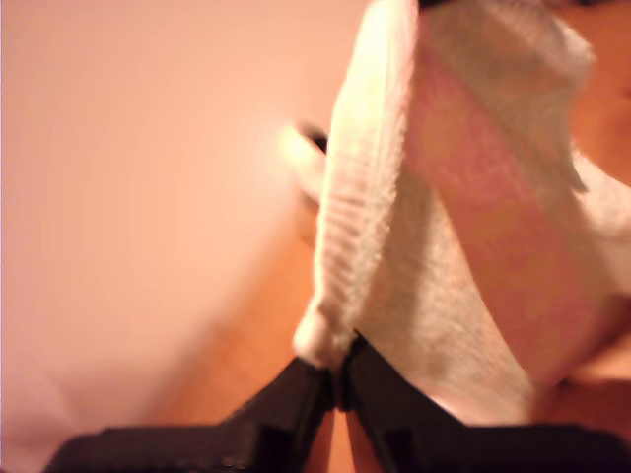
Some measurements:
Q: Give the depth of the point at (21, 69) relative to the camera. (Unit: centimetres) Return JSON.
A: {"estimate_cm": 35.0}
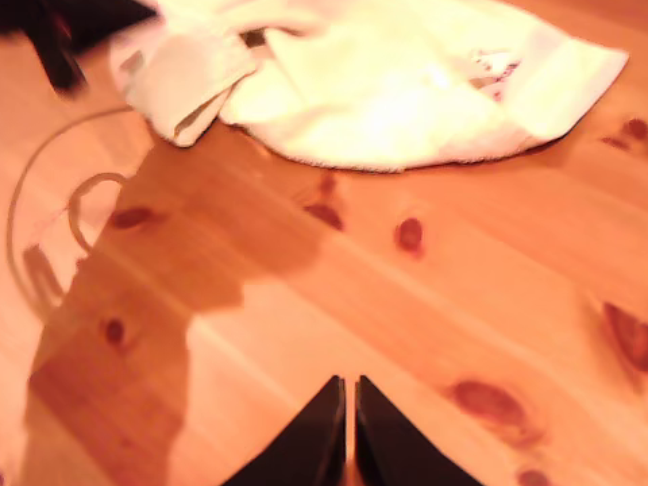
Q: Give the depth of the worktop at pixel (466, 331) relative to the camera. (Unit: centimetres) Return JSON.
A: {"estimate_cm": 32.3}
